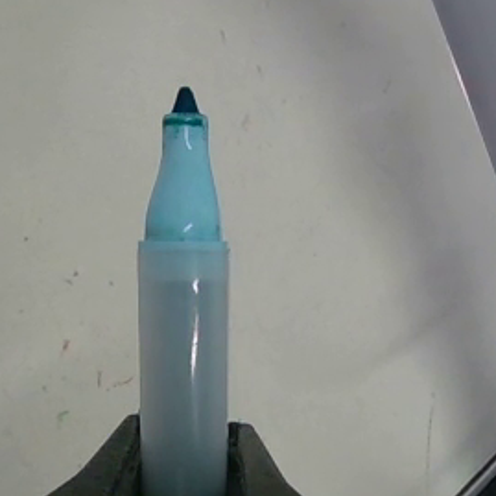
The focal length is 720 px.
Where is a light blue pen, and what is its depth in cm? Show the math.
Position in the image: (181, 251)
Opposite edges: (141, 400), (225, 400)
Size in the image = 225 - 141 = 84 px
Actual size ≈ 1.3 cm
Distance = focal length × actual size / size in the image = 720 × 1.3 / 84 = 11.1 cm
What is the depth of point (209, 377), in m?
0.112
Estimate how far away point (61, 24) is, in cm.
42.8
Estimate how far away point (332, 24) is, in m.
0.587
